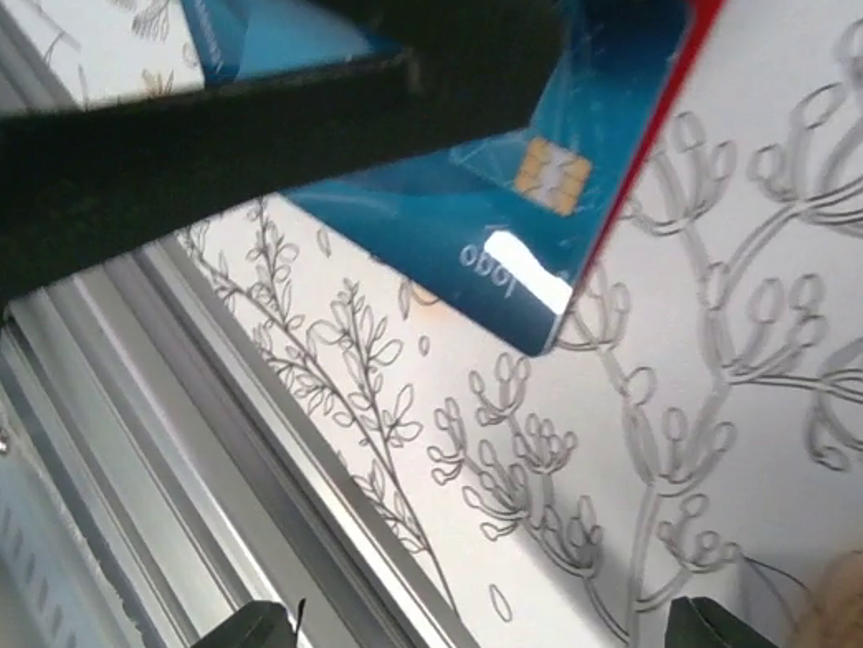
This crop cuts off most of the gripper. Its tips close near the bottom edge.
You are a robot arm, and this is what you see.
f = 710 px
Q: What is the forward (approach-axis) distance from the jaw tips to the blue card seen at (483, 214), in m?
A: About 0.042 meters along the axis.
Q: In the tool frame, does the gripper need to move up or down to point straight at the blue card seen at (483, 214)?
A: Move the gripper up.
